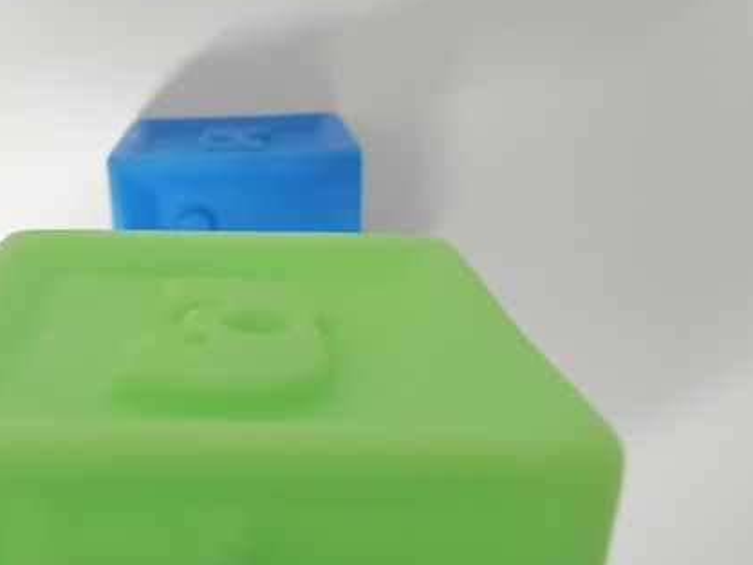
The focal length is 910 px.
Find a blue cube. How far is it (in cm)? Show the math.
Position in the image: (282, 172)
Edge pixels: (109, 171), (360, 171)
Apparent size = 360 − 109 = 251 px
Physical size ≈ 5.3 cm
Distance = focal length × physical size / apparent size = 910 × 5.3 / 251 = 19.2 cm
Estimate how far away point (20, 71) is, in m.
0.236
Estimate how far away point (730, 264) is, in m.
0.251
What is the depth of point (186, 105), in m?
0.239
